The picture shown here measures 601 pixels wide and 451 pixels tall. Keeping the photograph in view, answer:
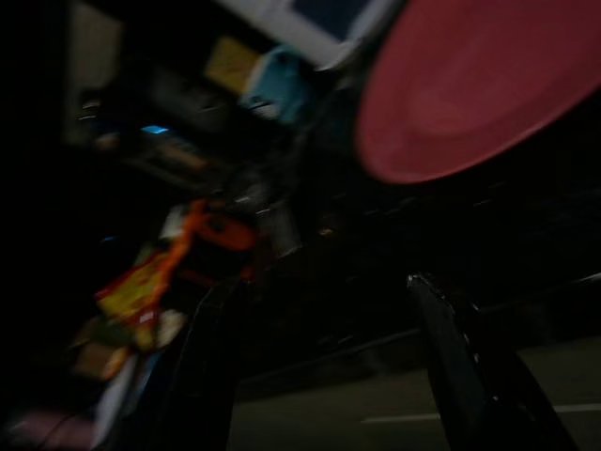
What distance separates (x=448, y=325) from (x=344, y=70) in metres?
0.571

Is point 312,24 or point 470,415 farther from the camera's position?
point 312,24

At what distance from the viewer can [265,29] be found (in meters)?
0.578

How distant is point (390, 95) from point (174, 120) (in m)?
0.613

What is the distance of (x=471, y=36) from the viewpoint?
10.99 inches

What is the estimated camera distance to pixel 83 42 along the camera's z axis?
2.655ft

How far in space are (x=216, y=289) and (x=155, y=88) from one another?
2.699 ft

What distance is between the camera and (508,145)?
0.182 m

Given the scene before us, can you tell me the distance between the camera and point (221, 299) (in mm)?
87

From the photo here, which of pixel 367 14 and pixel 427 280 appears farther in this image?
pixel 367 14

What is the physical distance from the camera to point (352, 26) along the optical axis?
1.733 feet

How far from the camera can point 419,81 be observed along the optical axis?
313mm

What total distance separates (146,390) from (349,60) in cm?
58.2

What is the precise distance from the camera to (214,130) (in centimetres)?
81.8

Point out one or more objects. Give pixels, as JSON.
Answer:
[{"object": "pink plate", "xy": [480, 85]}]

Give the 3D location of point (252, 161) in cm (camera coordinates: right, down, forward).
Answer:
(-11.0, -13.9, 82.0)

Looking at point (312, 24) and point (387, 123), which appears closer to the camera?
point (387, 123)

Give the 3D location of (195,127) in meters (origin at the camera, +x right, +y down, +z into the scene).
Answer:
(-0.232, -0.213, 0.818)
